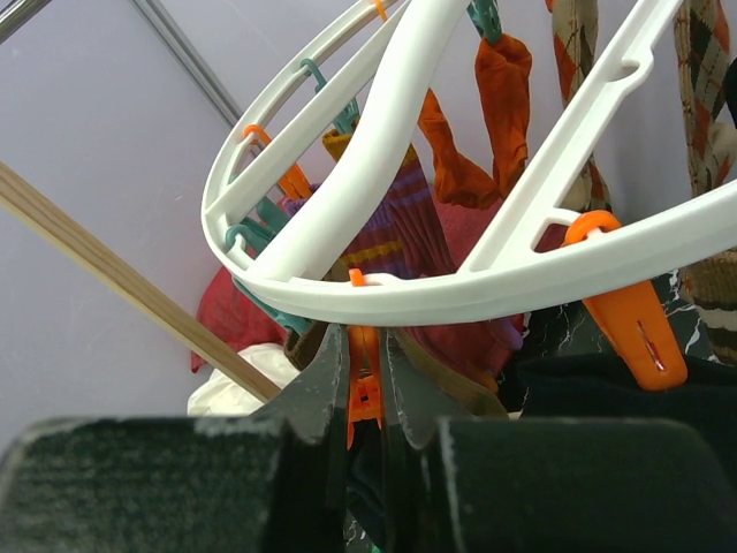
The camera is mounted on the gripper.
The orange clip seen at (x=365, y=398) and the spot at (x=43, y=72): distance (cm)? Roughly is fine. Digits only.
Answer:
81
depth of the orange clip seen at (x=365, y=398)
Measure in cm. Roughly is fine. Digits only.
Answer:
14
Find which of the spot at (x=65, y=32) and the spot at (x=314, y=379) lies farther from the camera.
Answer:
spot at (x=65, y=32)
